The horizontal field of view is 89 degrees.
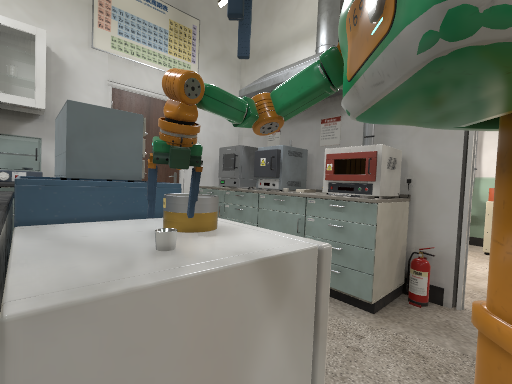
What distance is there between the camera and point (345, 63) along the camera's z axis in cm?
36.8

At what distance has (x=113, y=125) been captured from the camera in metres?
0.927

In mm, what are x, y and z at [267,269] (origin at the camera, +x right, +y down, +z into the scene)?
(21, 143, 477)

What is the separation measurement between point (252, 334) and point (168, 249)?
0.217m

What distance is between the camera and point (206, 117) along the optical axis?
3.893 meters

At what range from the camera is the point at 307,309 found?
56.9cm

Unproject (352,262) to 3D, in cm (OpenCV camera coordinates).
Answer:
(76.9, 56.2, 205.4)

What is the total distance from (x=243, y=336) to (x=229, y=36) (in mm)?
4562

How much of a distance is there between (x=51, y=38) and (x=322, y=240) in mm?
3363

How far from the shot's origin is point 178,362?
1.199 feet

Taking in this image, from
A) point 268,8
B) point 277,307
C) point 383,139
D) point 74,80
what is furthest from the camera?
point 268,8

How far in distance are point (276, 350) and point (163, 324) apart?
10.44 inches

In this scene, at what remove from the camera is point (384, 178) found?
84.25 inches

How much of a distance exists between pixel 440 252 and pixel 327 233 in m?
0.986

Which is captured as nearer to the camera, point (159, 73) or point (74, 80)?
point (74, 80)

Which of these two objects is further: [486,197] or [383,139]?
[486,197]

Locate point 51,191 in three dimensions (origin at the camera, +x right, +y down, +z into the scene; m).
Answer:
(-0.565, -0.001, 0.712)

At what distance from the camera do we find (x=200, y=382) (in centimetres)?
39.2

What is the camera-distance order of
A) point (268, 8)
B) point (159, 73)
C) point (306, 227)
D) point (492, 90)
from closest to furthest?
1. point (492, 90)
2. point (306, 227)
3. point (159, 73)
4. point (268, 8)

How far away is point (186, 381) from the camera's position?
0.376 m

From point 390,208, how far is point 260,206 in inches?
50.78

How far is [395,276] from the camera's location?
2.252 metres

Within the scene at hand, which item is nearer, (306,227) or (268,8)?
(306,227)
